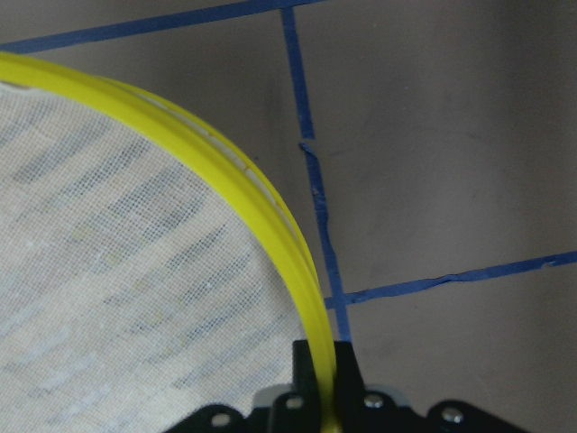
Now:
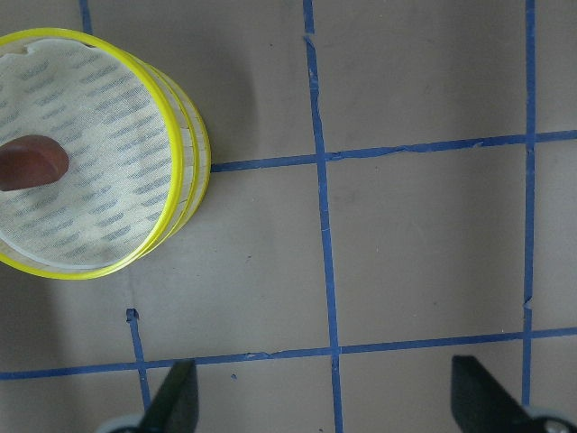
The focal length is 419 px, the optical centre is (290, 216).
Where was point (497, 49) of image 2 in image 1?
[563, 138]
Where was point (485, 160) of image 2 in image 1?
[559, 282]
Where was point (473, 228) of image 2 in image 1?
[550, 372]
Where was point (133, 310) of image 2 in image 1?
out of view
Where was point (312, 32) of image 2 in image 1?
[312, 137]
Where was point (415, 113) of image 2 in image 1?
[461, 231]
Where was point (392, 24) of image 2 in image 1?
[420, 118]
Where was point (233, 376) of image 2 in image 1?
out of view
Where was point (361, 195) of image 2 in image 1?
[398, 344]
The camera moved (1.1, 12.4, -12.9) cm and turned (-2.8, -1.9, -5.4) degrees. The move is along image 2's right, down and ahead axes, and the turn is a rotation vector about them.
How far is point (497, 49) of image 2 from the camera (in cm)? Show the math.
Match in image 1: (563, 138)
Lens distortion: small
With the camera's turn undone = (563, 138) rotated by (2.8, 1.9, 5.4) degrees = (593, 142)
Disparity in x = 593 − 497 = 96 px
Pixels from centre = 593 − 290 = 303 px
Depth = (focal length × move right − pixels from centre × move ahead) ÷ disparity = (419 × 1.1 − 303 × (-12.9)) ÷ 96 = (460.9 − (-3908.7)) ÷ 96 = 4369.6 ÷ 96 = 45.5 cm
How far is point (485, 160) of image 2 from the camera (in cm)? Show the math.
Match in image 1: (559, 282)
Lens distortion: small
With the camera's turn undone = (559, 282) rotated by (2.8, 1.9, 5.4) degrees = (570, 288)
Disparity in y = 288 − 160 = 128 px
Pixels from centre = 288 − 216 = 72 px
Depth = (focal length × move down − pixels from centre × move ahead) ÷ disparity = (419 × 12.4 − 72 × (-12.9)) ÷ 128 = (5195.6 − (-928.8)) ÷ 128 = 6124.4 ÷ 128 = 47.8 cm
